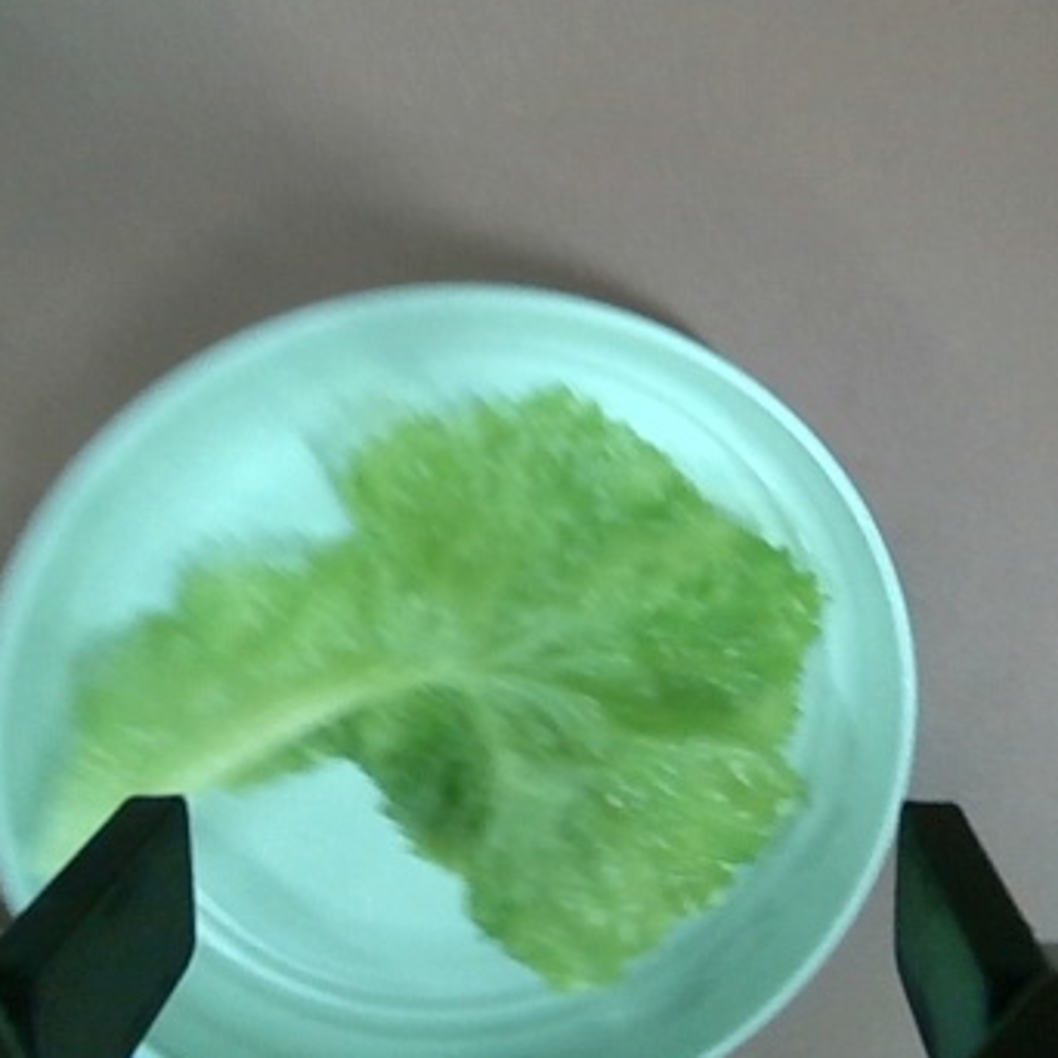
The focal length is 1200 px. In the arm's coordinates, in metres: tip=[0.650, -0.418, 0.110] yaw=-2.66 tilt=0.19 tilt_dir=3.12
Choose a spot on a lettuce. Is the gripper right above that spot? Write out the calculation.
Lettuce: pixel (542, 641)
Going straight down, the gripper lands at: (494, 624)
Error right in the image ≈ 0.011 m
Error up in the image ≈ -0.005 m
Image right, in the arm's axes = (cos(yaw), sin(yaw)) = (cos(-2.66), sin(-2.66)) = (-0.886, -0.463)
Image up, in the arm's axes = (-sin(yaw), cos(yaw)) = (0.463, -0.886)
Move = error right * image right + error up * image up = 0.011 * (-0.886, -0.463) + (-0.005) * (0.463, -0.886) = (-0.012, -0.001) m
New position = tip + move = (0.650, -0.418) + (-0.012, -0.001) = (0.638, -0.419) m
Length of the move = sqrt((-0.012)^2 + (-0.001)^2) = 0.012 m
Lined up (within 0.02 m)? 0.012 < 0.02, so yes
